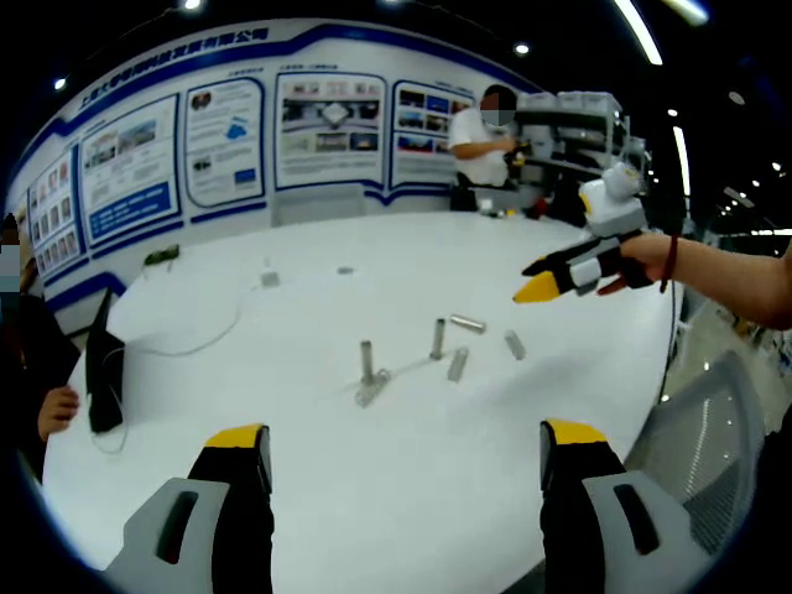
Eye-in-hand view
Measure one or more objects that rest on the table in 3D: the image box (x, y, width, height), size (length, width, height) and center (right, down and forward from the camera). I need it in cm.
metal cylinder: [360, 340, 15, 45]; [1.2, 0.7, 5.7]; [-3.2, 7.6, 28.3] cm

